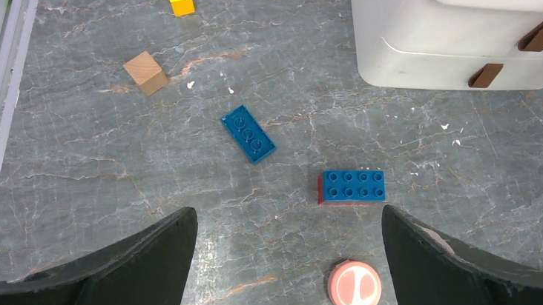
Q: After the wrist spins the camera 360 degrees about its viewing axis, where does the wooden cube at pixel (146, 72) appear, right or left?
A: left
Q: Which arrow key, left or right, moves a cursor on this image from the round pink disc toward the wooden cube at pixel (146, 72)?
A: left
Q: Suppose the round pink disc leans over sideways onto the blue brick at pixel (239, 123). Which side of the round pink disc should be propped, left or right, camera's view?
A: left
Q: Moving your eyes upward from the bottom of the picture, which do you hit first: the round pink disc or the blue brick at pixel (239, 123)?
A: the round pink disc
